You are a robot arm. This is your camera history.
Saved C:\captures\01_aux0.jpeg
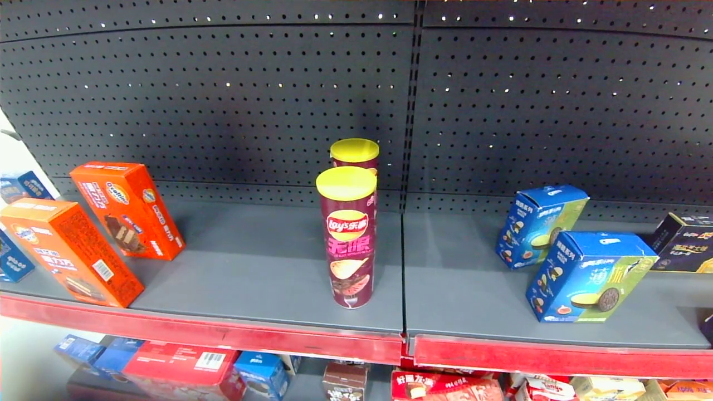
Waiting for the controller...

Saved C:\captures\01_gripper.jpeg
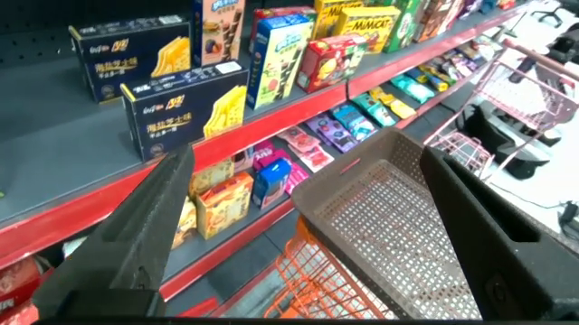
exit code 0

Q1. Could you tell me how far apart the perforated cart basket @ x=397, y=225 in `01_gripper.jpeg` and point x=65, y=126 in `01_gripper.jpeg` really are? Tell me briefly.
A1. Around 61 cm, point to point.

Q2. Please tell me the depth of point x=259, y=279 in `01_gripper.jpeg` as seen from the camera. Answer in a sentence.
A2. Its depth is about 120 cm.

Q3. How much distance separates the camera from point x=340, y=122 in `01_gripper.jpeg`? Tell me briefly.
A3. Roughly 124 cm.

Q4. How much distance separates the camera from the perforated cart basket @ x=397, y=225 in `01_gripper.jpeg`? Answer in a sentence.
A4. That's 61 cm.

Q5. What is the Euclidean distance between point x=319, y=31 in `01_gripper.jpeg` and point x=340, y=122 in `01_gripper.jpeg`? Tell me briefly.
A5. Just about 55 cm.

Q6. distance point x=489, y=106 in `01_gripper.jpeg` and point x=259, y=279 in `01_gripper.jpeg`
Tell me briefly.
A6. About 214 cm.

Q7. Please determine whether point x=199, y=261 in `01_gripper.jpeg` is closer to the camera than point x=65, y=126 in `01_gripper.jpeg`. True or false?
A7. false

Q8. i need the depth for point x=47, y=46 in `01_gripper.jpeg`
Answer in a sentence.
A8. Its depth is about 51 cm.

